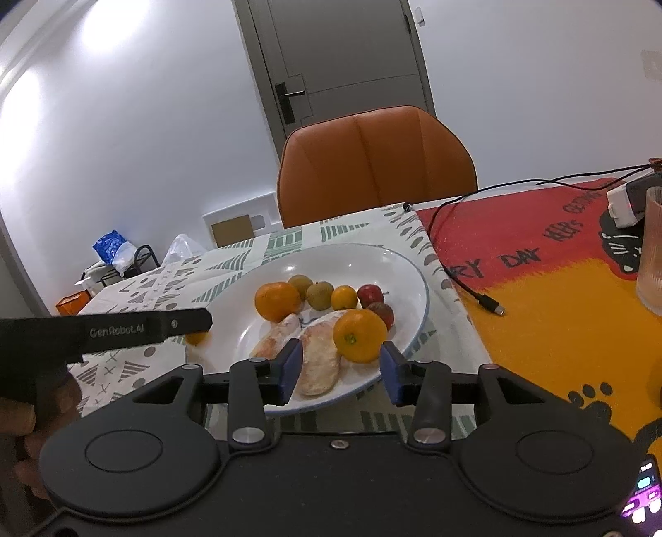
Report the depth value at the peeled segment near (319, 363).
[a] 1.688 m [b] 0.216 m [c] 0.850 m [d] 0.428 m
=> b
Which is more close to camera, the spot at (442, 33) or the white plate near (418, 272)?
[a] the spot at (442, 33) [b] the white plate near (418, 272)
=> b
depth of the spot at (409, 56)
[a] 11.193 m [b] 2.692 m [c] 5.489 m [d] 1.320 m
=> d
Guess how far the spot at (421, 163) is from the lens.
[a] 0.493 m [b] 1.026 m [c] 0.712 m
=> c
